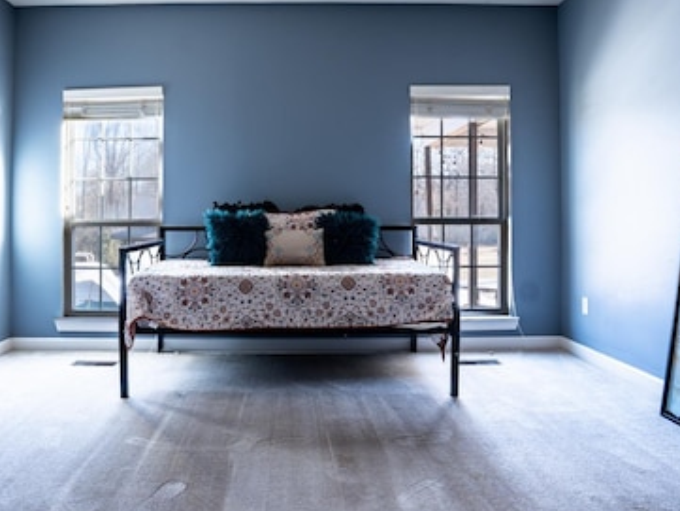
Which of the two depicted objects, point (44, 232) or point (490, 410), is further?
point (44, 232)

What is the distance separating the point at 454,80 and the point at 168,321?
2.53 metres

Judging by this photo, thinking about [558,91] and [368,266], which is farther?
[558,91]

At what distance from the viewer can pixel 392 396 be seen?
118 inches

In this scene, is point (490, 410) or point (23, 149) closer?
point (490, 410)

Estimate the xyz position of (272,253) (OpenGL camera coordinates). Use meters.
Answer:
(-0.42, 0.02, -3.45)

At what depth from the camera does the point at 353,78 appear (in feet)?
12.7

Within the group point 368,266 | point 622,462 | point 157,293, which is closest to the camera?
point 622,462

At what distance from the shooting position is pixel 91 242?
3.92 meters

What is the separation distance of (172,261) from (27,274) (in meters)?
1.08

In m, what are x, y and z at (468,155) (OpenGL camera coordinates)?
(0.90, 0.72, -4.15)

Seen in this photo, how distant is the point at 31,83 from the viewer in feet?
12.1

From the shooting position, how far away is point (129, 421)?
253 cm

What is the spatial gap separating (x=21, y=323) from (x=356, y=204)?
7.98 feet

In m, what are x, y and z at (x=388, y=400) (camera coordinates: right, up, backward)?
(0.23, -0.71, -2.94)

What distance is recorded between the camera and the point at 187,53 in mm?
3739

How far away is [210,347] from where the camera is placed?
3.80 meters

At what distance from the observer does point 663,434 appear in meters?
2.59

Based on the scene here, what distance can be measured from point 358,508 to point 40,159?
3173 millimetres

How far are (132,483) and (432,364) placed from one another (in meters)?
2.12

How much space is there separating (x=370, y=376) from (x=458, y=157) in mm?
1732

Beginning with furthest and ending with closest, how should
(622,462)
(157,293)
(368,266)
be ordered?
(368,266) > (157,293) > (622,462)

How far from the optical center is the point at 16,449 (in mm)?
2183
